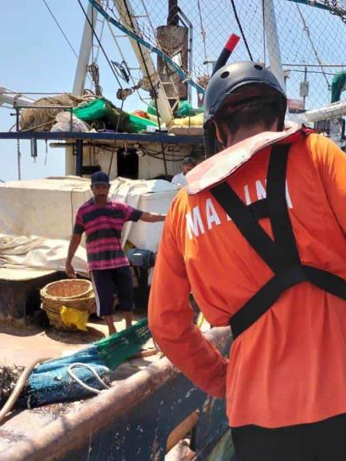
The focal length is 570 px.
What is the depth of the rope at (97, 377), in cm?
415.2
